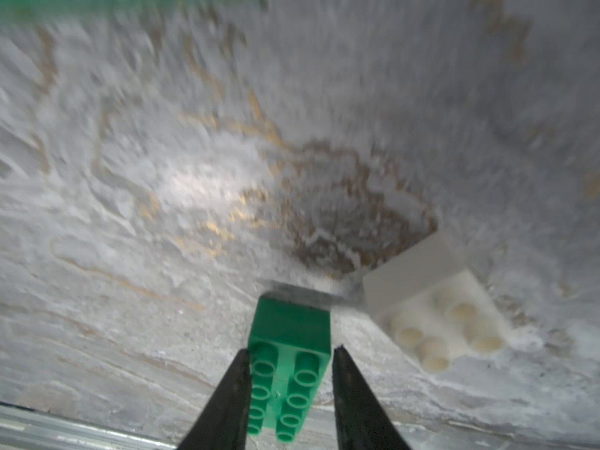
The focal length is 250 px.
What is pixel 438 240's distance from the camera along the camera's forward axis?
8.6cm

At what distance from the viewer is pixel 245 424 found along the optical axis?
82mm

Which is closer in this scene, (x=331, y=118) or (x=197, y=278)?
(x=331, y=118)

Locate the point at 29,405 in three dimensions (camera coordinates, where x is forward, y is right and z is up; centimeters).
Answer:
(18.7, -20.4, -12.7)

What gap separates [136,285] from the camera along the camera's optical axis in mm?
112

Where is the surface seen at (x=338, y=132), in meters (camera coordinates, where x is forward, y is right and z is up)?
(0.075, 0.011, 0.026)

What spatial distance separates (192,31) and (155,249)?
74 millimetres

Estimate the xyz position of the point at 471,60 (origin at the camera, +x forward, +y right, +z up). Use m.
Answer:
(0.065, 0.044, 0.039)

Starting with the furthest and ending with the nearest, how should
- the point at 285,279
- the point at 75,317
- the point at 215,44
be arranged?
the point at 75,317, the point at 285,279, the point at 215,44

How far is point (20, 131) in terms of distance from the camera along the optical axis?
0.080m

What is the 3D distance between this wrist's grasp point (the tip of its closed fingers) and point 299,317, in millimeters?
16

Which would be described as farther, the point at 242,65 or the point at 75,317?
the point at 75,317

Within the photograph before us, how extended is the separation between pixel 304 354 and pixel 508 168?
0.293 feet

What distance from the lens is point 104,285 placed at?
114mm

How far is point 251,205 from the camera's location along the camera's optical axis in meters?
0.089

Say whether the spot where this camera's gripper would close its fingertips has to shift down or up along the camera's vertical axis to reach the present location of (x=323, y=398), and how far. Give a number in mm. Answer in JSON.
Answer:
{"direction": "down", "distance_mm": 43}

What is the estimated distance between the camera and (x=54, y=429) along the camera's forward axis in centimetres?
20.0

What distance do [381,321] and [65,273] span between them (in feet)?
0.448

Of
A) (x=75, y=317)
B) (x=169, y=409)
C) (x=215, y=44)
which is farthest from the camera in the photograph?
(x=169, y=409)

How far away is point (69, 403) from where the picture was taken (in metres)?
0.179

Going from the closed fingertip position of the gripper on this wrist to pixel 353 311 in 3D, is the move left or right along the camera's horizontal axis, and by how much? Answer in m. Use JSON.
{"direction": "right", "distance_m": 0.024}

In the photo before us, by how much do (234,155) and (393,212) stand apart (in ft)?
0.183

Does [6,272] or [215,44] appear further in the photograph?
[6,272]

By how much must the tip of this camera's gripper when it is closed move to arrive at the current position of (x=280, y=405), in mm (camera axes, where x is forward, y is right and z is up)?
(20, -7, -28)

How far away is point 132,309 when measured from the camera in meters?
0.121

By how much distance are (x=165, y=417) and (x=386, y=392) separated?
0.150 m

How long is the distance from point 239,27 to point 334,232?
64 mm
